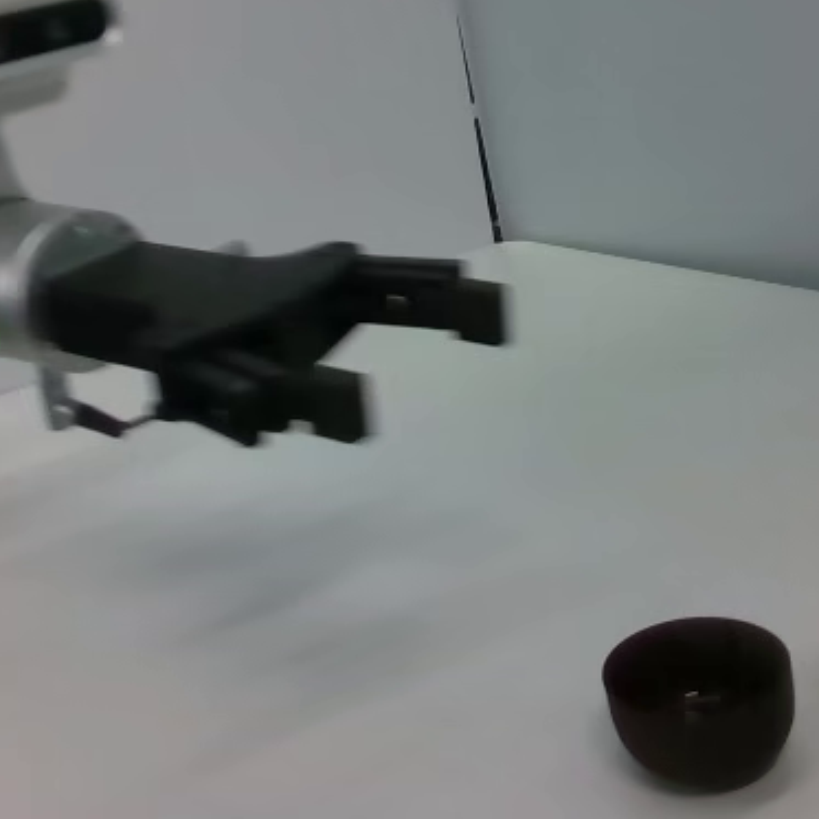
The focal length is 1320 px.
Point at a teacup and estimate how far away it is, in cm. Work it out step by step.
Pixel: (697, 703)
Edges: (609, 704), (793, 704)
Span in the image = 793 - 609 = 184 px
Actual span ≈ 4.8 cm
Depth = focal length × actual span / span in the image = 1320 × 4.8 / 184 = 34.4 cm
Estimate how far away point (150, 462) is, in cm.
69.2
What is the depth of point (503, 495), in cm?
56.8
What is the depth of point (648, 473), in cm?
56.5
